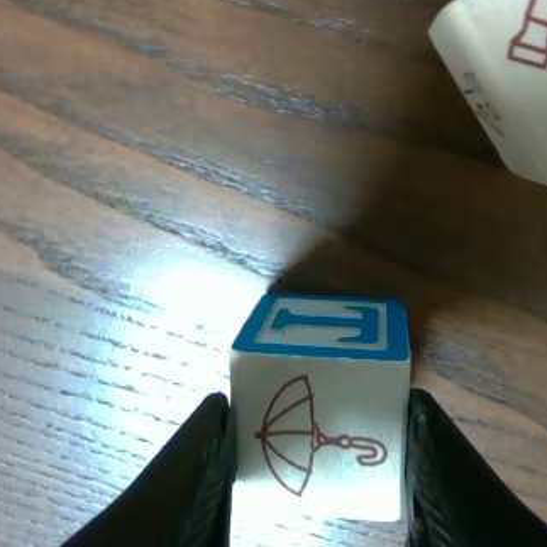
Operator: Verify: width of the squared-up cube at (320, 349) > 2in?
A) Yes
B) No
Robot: B
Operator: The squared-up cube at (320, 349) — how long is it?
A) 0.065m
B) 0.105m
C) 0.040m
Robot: C
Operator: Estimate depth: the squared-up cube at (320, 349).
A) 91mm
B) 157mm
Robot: A
